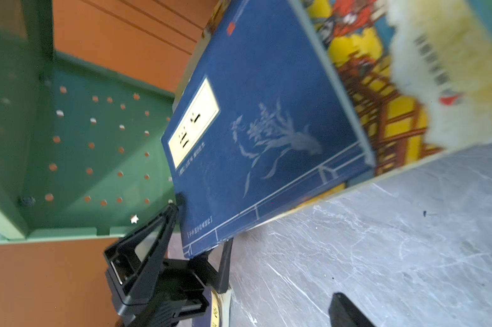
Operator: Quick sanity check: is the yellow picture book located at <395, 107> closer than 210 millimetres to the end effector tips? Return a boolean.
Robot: true
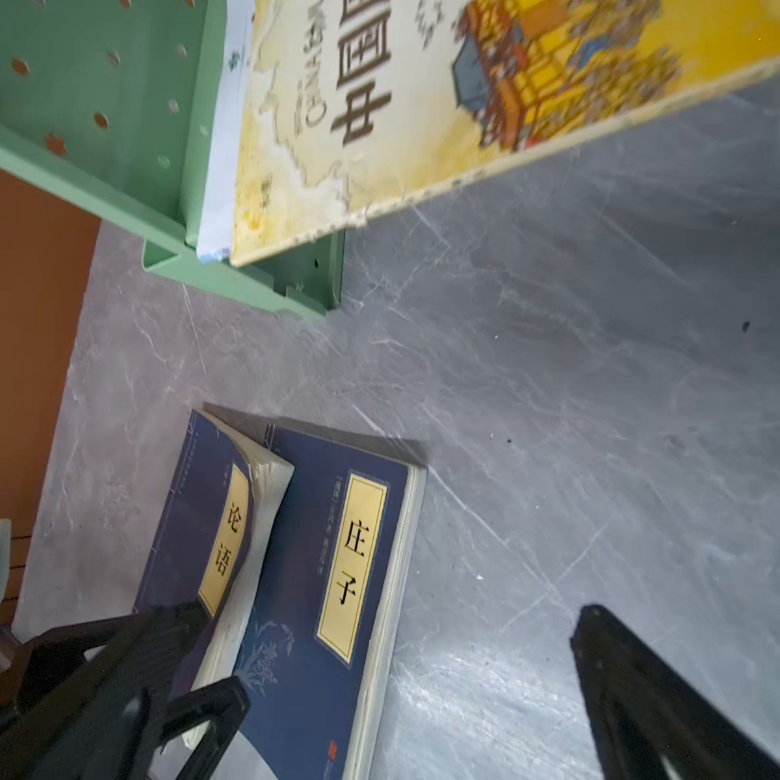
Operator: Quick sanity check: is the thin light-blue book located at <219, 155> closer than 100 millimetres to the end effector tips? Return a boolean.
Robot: false
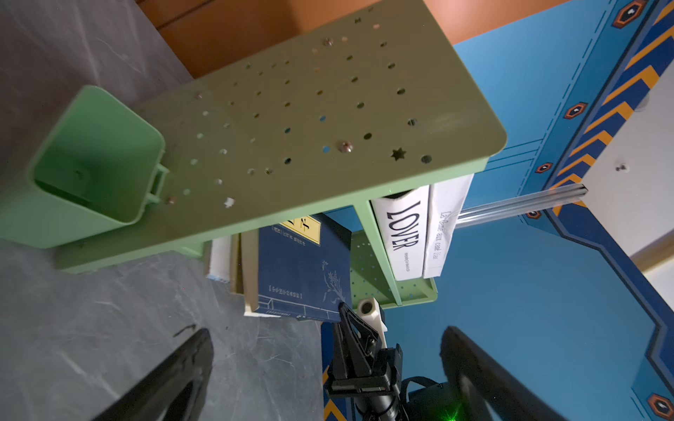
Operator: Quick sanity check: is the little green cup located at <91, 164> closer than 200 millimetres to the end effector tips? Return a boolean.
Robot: false
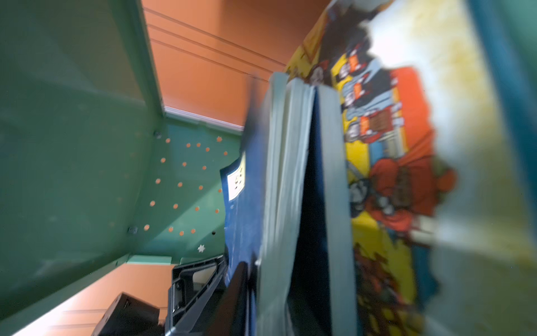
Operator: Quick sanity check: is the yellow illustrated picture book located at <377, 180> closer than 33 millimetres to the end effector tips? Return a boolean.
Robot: false
